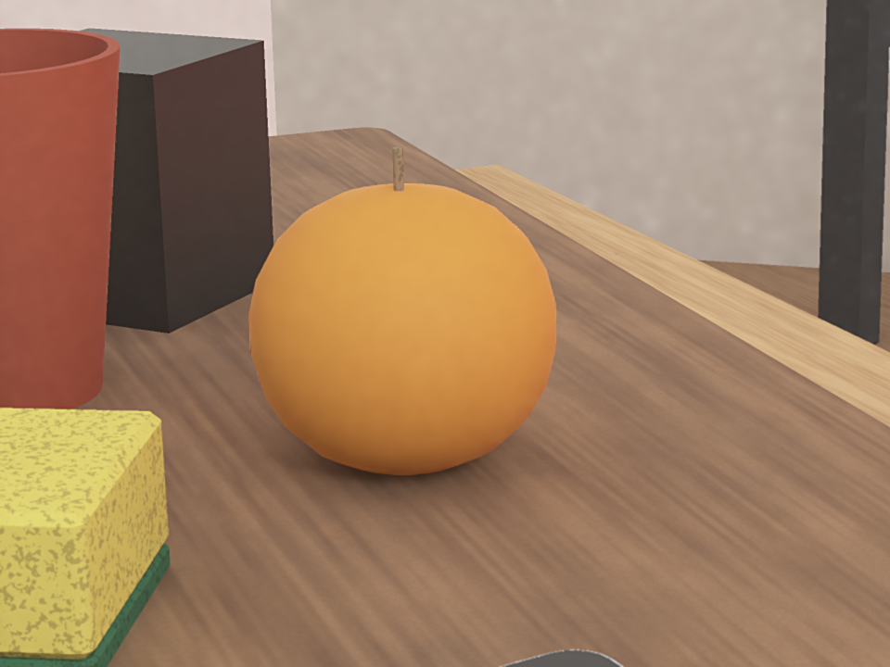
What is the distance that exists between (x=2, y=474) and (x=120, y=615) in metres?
0.04

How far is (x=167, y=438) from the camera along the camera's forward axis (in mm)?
573

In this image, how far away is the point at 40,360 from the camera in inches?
23.01

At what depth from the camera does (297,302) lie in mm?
516

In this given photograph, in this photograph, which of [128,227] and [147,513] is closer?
[147,513]

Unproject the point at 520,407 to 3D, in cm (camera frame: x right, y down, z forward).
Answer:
(1.8, 1.7, 52.8)

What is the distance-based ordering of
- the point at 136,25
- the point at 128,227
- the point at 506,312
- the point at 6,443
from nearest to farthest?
the point at 6,443, the point at 506,312, the point at 128,227, the point at 136,25

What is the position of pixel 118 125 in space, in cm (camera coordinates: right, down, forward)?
(-9.3, -6.0, 64.7)

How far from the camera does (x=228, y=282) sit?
0.69 meters

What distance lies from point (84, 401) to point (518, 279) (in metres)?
0.14

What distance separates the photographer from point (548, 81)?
10.666 ft

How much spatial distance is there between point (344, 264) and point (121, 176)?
0.16m

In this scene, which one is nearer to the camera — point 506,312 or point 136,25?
point 506,312

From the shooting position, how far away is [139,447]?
466 mm

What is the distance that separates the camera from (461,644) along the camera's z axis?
0.45 metres

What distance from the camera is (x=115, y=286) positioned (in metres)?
0.66

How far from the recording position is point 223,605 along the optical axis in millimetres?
474

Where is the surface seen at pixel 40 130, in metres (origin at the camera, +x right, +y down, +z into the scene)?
(-0.100, -0.051, 0.561)

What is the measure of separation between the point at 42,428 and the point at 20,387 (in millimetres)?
114

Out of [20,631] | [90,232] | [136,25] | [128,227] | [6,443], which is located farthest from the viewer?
[136,25]

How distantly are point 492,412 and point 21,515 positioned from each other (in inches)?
5.15

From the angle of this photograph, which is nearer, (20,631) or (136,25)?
(20,631)

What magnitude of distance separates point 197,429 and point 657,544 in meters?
0.14
